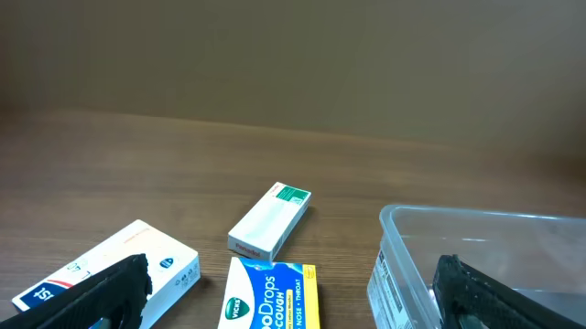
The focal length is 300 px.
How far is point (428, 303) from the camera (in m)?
0.16
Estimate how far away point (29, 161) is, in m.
0.41
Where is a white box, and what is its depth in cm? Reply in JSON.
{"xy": [257, 237], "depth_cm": 30.5}
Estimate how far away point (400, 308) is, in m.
0.21
